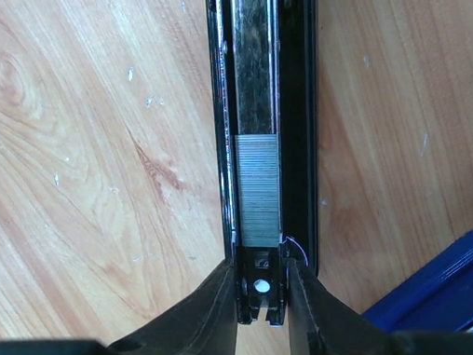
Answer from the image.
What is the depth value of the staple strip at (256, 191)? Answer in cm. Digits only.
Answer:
12.3
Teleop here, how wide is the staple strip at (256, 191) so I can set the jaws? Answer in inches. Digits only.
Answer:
0.5
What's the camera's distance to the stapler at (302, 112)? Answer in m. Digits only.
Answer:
0.122
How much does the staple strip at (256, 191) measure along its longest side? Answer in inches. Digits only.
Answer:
1.4
